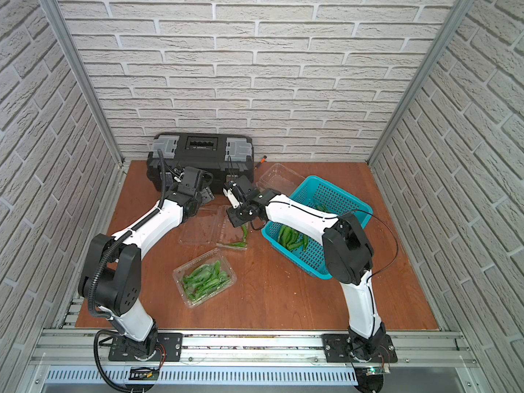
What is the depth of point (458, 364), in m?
0.744
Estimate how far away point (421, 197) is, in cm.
94.0
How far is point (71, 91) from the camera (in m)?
0.903
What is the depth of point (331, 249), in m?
0.525
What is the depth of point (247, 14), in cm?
80.4
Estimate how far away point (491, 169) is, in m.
0.686
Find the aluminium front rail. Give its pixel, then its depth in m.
(204, 348), 0.766 m
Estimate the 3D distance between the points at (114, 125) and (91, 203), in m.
0.344
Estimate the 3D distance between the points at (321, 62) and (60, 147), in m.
0.914
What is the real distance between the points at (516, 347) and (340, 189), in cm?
59.1
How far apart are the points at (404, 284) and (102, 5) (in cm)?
129.7
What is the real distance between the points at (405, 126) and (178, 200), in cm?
94.0
